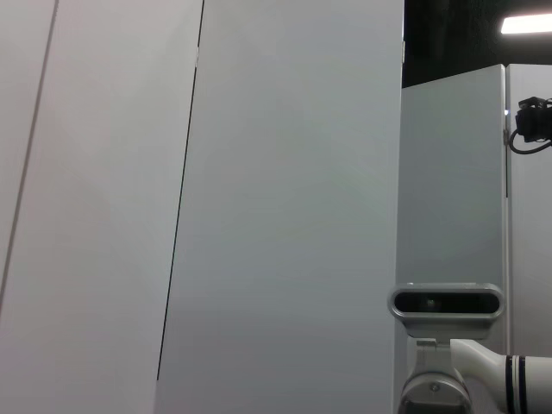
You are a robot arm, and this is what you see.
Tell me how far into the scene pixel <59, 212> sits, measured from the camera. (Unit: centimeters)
approx. 66.5 centimeters
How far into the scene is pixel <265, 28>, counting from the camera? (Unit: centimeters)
approx. 102.3 centimeters
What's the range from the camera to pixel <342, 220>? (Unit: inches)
approx. 35.7 inches
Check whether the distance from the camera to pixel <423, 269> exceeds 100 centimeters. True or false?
true
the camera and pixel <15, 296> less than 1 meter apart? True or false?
true
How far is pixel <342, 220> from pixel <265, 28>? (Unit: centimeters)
approx. 41.0 centimeters
